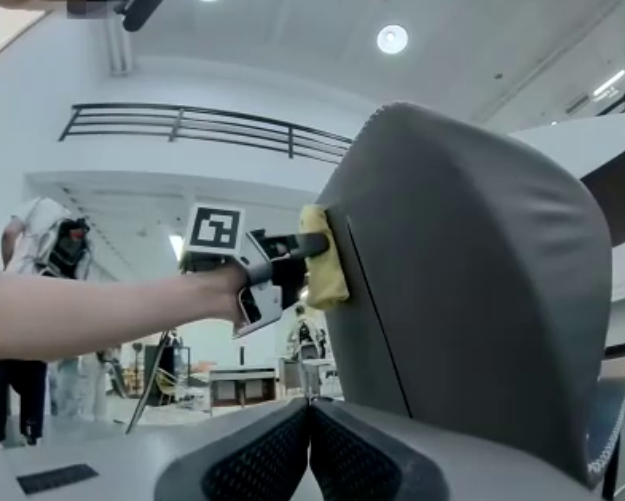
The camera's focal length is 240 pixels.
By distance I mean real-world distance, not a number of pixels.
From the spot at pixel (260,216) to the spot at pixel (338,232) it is 3.460 m.
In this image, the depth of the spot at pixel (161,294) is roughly 0.253 m.
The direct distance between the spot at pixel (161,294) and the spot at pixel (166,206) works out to 3.537 m.
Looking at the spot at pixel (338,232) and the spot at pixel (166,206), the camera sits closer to the spot at pixel (338,232).
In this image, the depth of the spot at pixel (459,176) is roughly 0.170 m.
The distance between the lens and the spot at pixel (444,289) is 0.188 m.
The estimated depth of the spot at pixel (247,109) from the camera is 3.467 m.
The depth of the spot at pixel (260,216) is 3.665 m.
